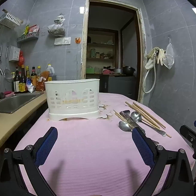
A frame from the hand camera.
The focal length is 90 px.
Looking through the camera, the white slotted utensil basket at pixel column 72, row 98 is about 10.8 in away.
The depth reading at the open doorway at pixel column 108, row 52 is 84.4 in.
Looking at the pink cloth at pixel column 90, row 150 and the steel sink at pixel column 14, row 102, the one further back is the steel sink.
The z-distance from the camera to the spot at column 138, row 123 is 11.2 in.
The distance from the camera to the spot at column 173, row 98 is 26.3 in.
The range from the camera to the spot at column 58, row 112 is 11.1 in.
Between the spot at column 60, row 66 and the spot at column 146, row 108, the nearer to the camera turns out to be the spot at column 146, row 108.
